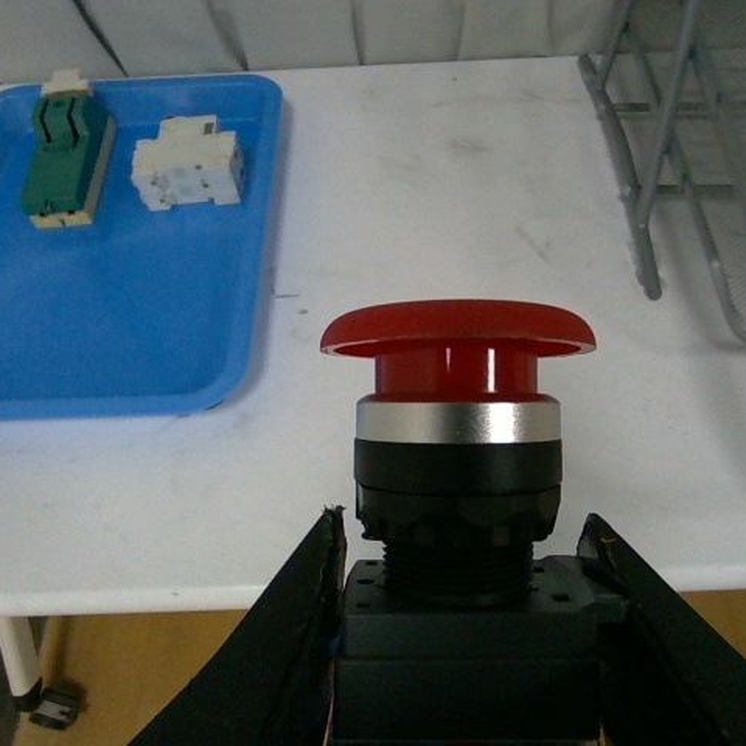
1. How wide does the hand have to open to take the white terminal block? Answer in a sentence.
Width-wise, the white terminal block comes in at 9 cm.
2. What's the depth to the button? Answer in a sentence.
From where the picture was taken, the button is about 8 cm away.
